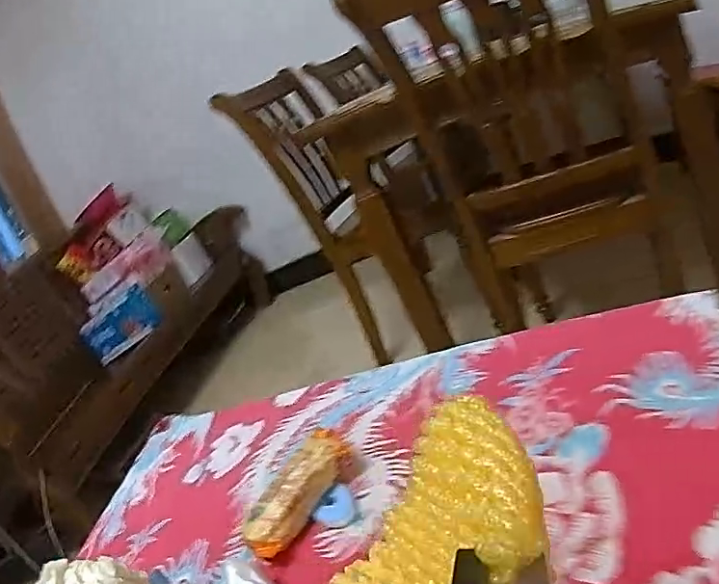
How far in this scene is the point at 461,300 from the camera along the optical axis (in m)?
1.901

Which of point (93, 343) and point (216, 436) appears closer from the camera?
point (216, 436)

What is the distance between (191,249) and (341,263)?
1392 millimetres

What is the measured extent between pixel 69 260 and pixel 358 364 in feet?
5.353

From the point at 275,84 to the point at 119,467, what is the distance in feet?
4.594

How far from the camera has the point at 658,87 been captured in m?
2.080

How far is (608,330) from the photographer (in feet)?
1.315

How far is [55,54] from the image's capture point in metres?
2.700

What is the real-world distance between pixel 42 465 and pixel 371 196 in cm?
129.5

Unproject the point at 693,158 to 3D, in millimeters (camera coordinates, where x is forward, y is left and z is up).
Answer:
(1063, -659, 306)

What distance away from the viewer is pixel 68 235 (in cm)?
273.2

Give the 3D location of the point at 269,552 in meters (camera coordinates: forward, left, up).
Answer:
(0.343, 0.062, -0.158)

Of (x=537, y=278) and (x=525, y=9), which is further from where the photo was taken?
(x=537, y=278)

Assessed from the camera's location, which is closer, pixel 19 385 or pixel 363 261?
pixel 19 385

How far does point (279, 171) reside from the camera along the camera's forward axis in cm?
156.5

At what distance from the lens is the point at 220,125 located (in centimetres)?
271.5

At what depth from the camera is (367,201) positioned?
1.302m

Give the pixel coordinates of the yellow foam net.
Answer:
(453, 521)
